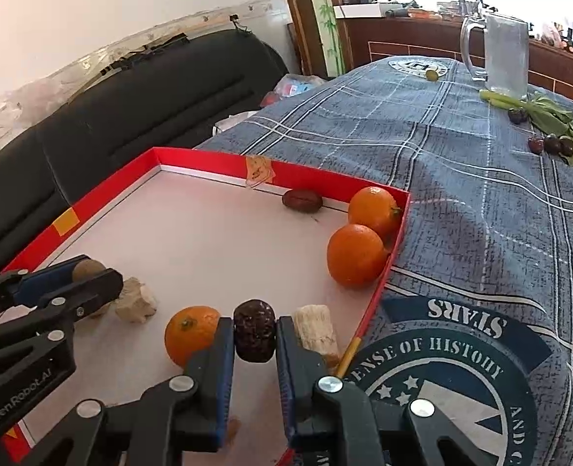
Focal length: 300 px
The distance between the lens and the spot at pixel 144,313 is 158 millimetres.
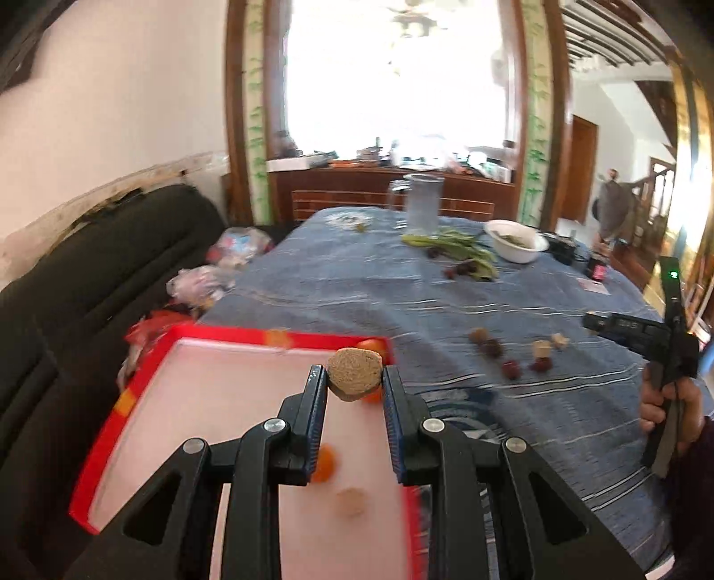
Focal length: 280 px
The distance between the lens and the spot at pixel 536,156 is 1051 millimetres.
